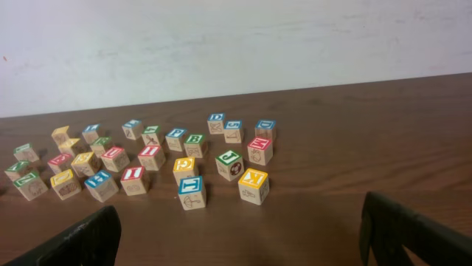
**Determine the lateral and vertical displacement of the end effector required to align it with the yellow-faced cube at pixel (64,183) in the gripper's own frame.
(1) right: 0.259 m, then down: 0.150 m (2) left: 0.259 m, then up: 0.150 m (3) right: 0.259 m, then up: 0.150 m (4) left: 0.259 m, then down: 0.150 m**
(4)

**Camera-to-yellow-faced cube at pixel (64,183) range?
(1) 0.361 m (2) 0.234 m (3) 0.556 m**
(1)

